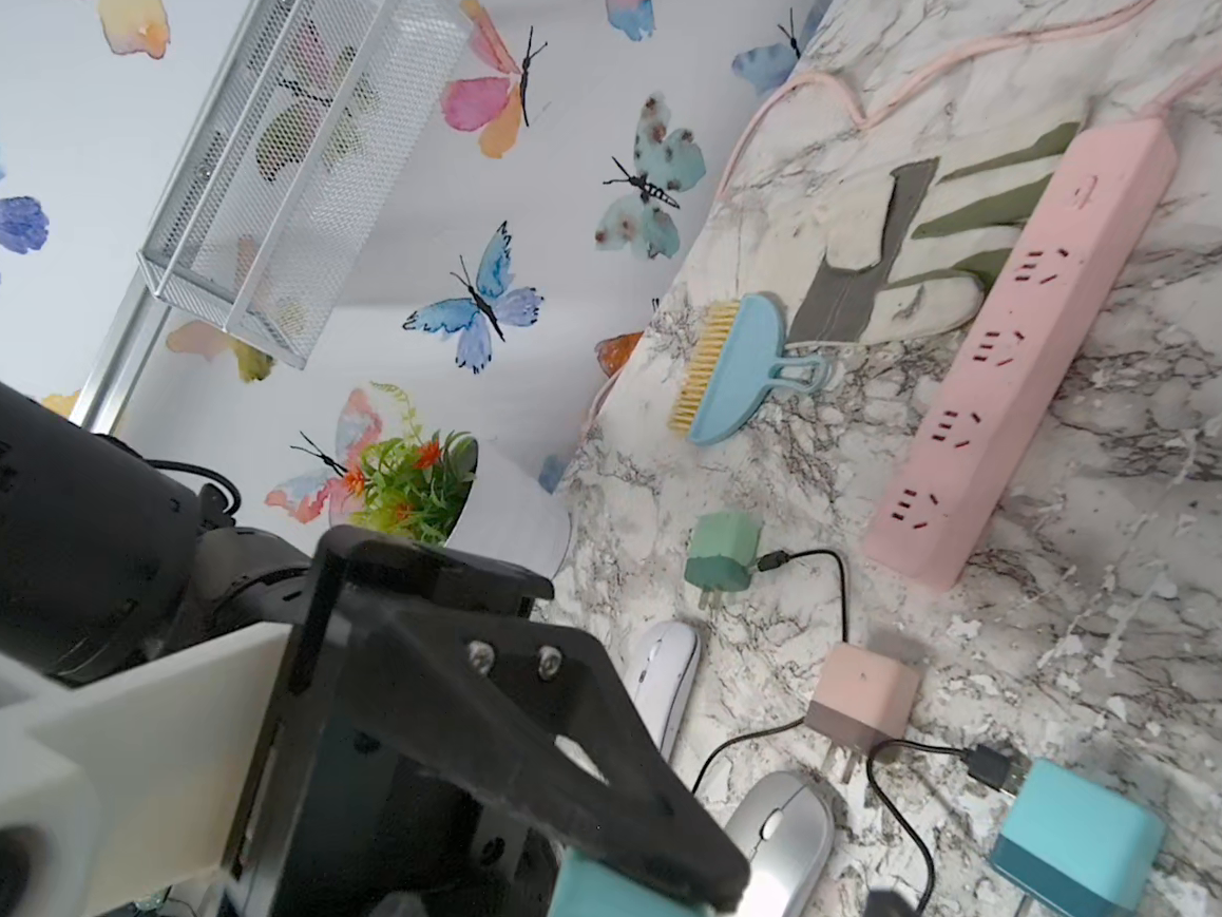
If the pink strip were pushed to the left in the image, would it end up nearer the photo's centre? yes
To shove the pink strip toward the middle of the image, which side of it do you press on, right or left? right
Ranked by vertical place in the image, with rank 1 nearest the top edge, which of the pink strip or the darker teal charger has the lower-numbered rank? the pink strip
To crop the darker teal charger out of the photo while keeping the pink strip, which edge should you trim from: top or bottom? bottom
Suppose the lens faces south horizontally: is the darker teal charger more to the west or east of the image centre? west
